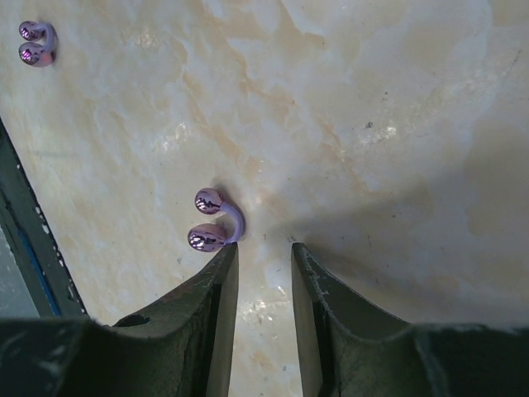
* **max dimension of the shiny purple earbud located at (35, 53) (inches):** 1.1
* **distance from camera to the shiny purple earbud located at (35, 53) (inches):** 8.9
